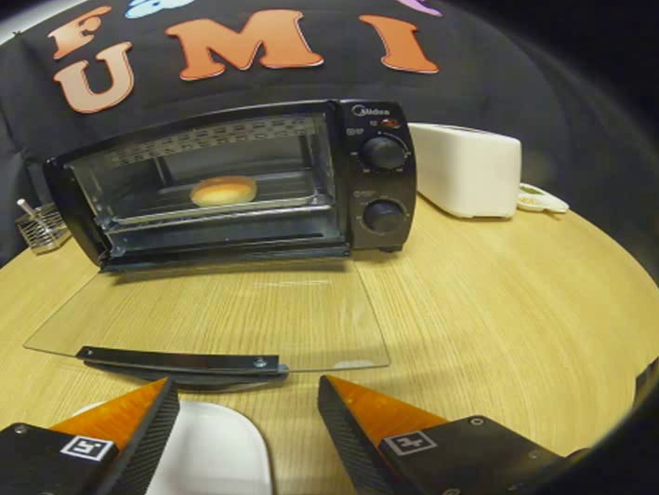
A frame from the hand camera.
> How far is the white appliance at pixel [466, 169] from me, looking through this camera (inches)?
14.4
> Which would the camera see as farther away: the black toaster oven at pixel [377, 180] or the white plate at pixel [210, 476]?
black toaster oven
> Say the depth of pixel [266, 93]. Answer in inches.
26.2
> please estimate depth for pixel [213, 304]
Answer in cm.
26.9
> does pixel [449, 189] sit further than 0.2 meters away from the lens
yes
